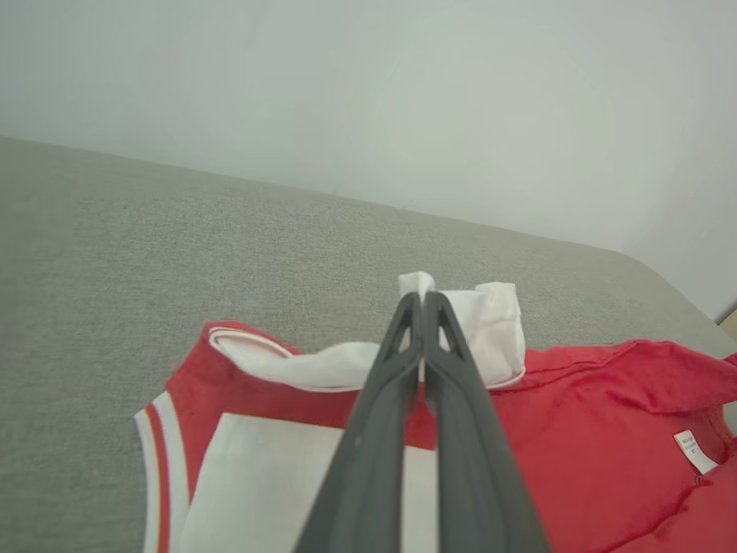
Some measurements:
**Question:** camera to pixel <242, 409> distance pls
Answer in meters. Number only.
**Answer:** 0.184

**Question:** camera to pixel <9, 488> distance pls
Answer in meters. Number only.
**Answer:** 0.140

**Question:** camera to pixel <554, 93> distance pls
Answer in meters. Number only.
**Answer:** 0.547

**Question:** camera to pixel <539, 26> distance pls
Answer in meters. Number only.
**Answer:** 0.479

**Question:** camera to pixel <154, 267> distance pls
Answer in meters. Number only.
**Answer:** 0.235

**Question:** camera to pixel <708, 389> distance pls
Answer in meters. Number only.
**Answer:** 0.263

